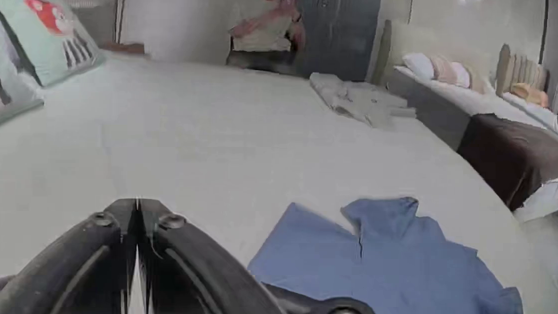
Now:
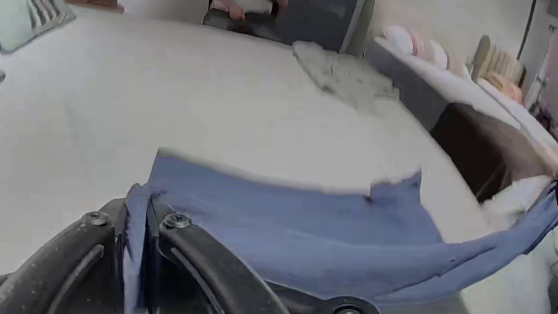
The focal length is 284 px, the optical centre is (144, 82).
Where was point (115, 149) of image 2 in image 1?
[142, 158]
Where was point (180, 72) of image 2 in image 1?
[201, 102]
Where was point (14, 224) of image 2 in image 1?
[50, 211]
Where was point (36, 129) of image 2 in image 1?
[72, 143]
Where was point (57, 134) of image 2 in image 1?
[91, 147]
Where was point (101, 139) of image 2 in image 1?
[130, 151]
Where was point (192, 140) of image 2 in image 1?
[211, 153]
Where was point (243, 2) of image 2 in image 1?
[262, 43]
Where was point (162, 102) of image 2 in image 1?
[185, 124]
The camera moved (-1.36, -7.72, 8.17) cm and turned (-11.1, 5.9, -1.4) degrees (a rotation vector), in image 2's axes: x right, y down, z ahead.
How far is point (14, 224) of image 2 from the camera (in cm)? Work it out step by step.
Same point in image 1: (50, 211)
Lens distortion: too large to triangulate
Depth ≈ 33.7 cm
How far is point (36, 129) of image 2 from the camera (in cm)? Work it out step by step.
Same point in image 1: (72, 143)
Lens distortion: too large to triangulate
Depth ≈ 51.8 cm
